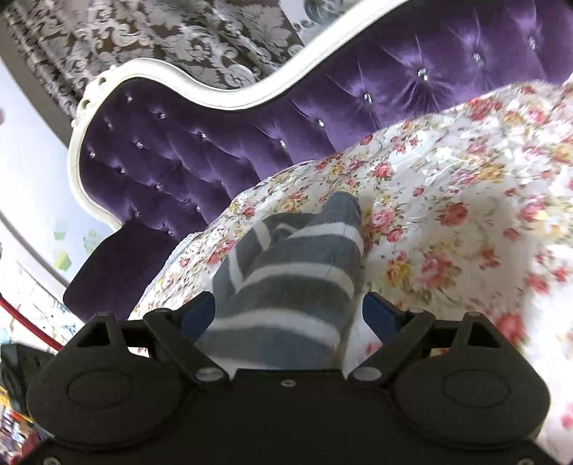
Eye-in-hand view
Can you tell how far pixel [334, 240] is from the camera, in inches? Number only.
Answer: 7.2
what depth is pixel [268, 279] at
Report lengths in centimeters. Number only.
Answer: 18.2
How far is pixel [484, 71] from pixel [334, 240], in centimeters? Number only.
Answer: 30.2
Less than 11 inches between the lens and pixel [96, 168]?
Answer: No
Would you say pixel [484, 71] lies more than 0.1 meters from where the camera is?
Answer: Yes
